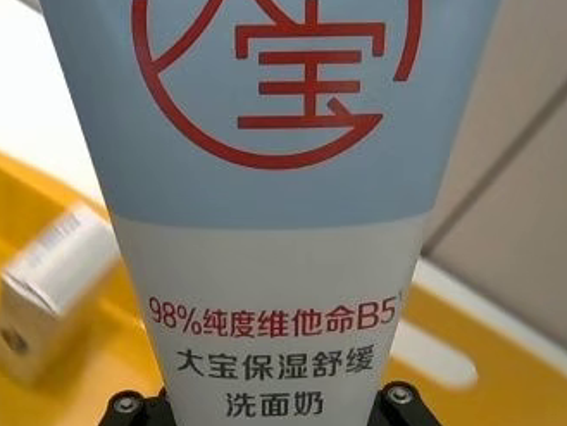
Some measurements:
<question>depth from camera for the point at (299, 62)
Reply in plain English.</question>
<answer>8.1 cm.</answer>
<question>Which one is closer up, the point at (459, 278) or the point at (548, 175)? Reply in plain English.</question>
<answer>The point at (548, 175) is the nearer one.</answer>
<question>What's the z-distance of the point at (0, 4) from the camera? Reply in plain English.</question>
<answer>56.0 cm, roughly.</answer>
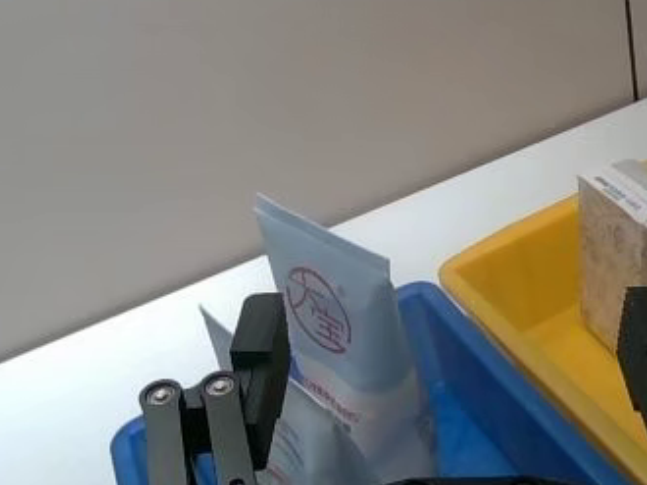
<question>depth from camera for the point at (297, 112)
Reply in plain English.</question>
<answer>56.2 cm.</answer>
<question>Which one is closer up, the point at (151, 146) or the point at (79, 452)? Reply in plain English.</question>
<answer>The point at (79, 452) is the nearer one.</answer>
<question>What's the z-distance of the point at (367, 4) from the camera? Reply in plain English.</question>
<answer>54.2 cm, roughly.</answer>
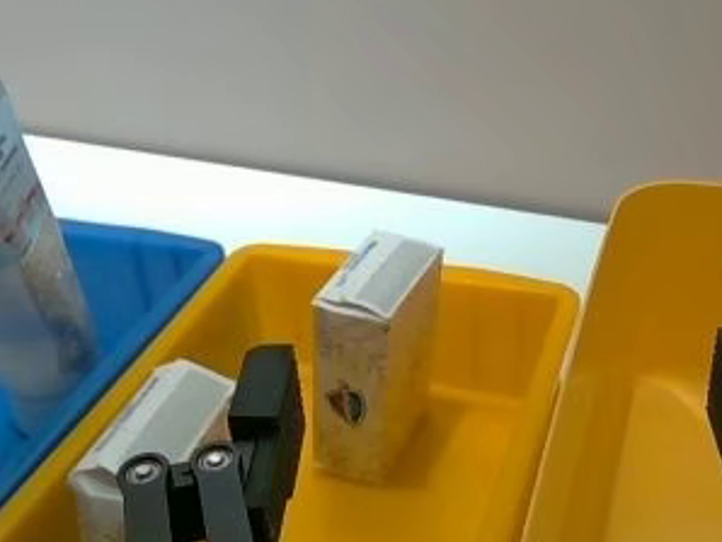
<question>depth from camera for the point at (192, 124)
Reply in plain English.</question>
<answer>72.7 cm.</answer>
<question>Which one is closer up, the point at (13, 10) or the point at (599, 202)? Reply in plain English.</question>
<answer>The point at (599, 202) is the nearer one.</answer>
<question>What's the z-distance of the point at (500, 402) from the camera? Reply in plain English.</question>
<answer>47.8 cm, roughly.</answer>
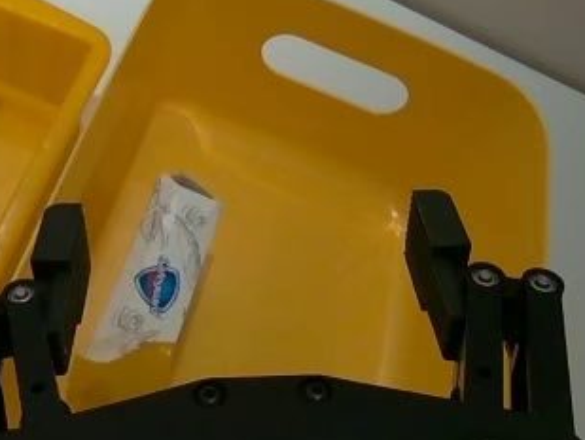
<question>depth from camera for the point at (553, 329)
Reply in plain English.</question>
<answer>15.4 cm.</answer>
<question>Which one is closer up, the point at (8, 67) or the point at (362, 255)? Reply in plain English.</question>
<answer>The point at (8, 67) is the nearer one.</answer>
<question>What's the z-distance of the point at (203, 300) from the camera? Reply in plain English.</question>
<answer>38.9 cm, roughly.</answer>
